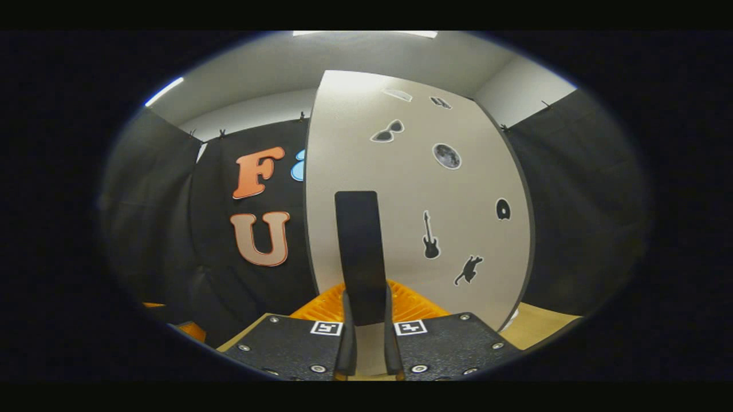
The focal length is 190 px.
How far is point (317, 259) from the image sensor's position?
5.97 inches

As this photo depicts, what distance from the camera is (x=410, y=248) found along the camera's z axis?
0.563ft

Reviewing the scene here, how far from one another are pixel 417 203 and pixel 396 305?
0.119 metres

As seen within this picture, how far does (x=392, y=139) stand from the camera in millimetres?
198

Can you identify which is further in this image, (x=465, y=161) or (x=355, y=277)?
(x=465, y=161)

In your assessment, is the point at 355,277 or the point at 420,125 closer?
the point at 355,277

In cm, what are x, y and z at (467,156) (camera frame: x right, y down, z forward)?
(13.6, -8.4, 21.2)

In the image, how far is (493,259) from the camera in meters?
0.186

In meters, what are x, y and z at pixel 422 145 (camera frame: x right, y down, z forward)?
(0.068, -0.091, 0.204)

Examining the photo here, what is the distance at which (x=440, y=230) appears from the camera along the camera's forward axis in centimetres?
18.2

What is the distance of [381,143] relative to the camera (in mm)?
195

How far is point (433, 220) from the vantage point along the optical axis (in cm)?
18.3

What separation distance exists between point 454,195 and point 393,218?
0.085 meters

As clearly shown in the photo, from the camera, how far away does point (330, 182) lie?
175 millimetres

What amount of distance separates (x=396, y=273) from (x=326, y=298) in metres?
0.082

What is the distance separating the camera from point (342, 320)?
7.9 centimetres

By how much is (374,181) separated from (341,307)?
0.134 meters

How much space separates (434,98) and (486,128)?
0.107 m

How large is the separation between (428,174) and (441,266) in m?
0.115

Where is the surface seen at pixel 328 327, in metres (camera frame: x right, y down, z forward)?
(-0.018, 0.059, 0.065)
